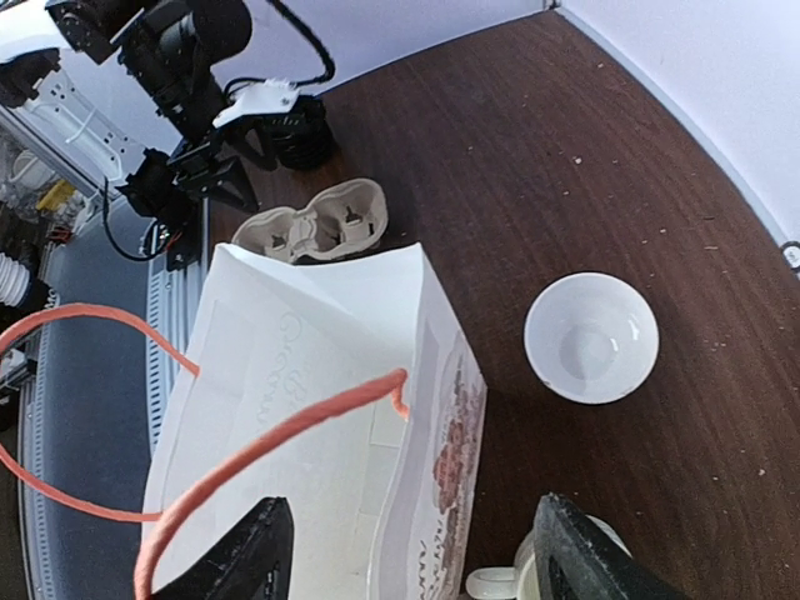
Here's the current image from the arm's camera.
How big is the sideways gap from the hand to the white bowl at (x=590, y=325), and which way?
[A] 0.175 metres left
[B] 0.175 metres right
B
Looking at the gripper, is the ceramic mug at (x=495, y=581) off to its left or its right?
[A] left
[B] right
B
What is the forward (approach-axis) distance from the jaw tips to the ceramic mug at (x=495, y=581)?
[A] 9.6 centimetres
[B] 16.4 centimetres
A
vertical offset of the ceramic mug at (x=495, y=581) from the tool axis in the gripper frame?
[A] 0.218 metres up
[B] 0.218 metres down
B
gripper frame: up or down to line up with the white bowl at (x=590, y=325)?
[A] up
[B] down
B
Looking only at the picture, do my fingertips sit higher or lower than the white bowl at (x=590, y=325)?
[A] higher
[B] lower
B
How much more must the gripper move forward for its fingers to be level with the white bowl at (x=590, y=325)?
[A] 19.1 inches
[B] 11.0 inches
B
